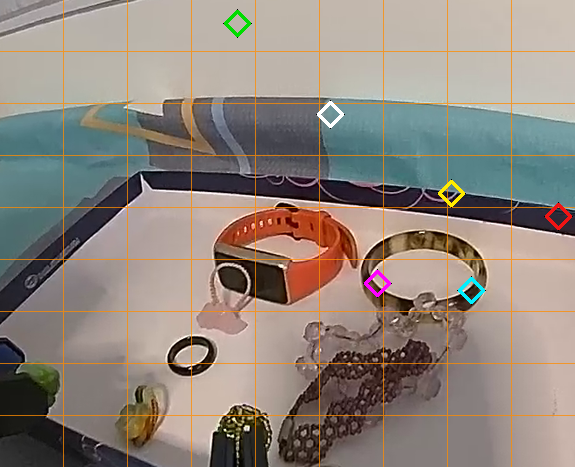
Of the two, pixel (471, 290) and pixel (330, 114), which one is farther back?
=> Pixel (330, 114).
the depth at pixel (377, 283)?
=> Approximately 10.2 inches.
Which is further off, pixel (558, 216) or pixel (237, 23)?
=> Pixel (237, 23) is deeper.
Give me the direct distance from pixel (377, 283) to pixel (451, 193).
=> Estimated: 2.4 inches.
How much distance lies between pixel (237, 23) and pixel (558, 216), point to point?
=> The distance is about 10.1 inches.
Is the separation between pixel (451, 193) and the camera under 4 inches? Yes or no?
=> No.
